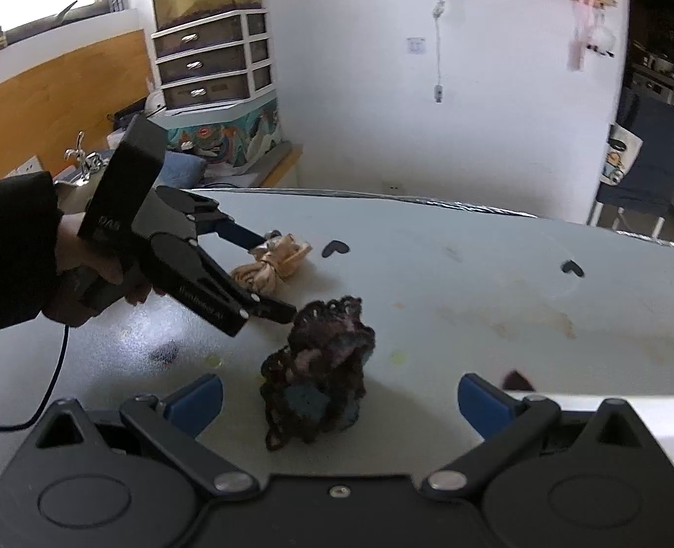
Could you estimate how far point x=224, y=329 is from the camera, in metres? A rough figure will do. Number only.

0.24

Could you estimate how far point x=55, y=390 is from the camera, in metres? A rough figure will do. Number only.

0.26

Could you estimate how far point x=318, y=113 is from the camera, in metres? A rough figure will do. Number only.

1.19

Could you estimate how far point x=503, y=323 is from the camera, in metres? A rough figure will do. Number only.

0.29

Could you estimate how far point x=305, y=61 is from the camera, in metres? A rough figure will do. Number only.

1.07

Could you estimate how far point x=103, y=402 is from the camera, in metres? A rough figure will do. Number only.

0.25

